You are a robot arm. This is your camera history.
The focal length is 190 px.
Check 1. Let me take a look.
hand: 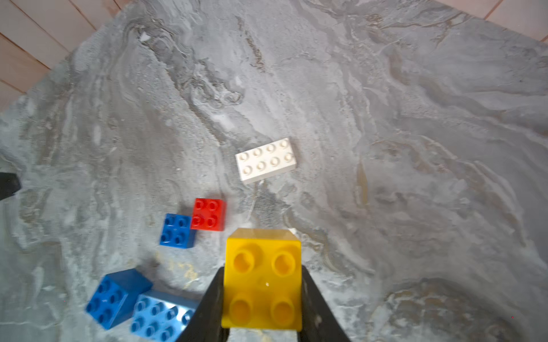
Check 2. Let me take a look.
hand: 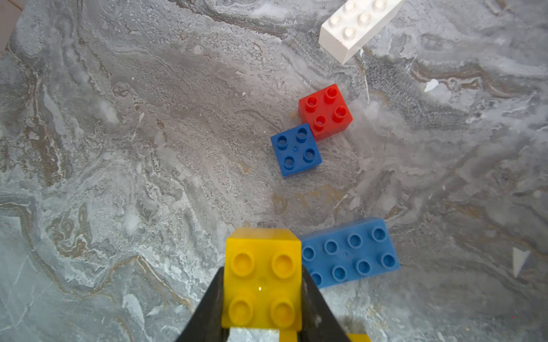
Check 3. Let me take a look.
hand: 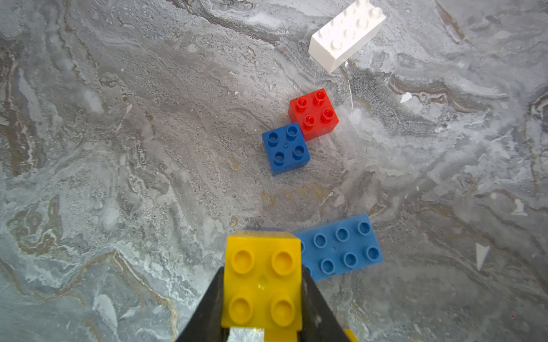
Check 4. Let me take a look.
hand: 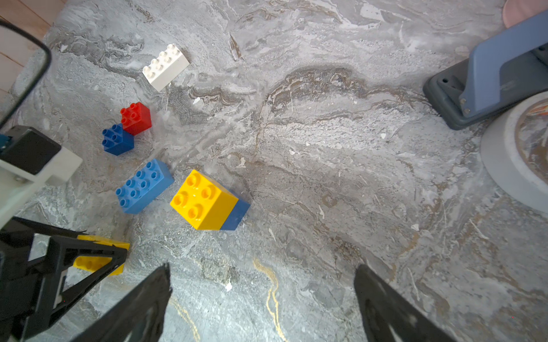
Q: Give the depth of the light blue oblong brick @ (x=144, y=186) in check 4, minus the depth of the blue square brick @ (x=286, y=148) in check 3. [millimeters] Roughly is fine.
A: 78 mm
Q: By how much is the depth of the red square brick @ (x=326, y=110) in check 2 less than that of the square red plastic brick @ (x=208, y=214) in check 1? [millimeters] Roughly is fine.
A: 61 mm
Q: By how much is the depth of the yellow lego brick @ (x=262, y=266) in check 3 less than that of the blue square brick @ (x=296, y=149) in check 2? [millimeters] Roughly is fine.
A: 71 mm
